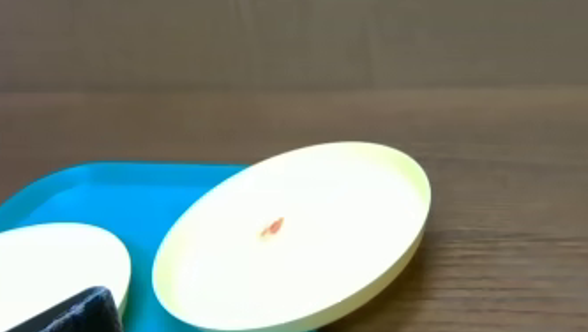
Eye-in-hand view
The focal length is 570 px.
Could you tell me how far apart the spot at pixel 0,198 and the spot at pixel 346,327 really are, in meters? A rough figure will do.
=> 0.37 m
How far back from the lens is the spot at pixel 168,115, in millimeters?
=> 673 mm
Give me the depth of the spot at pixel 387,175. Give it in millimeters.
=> 418 mm
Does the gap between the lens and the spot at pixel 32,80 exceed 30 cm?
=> Yes
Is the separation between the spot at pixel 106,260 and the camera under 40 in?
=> Yes
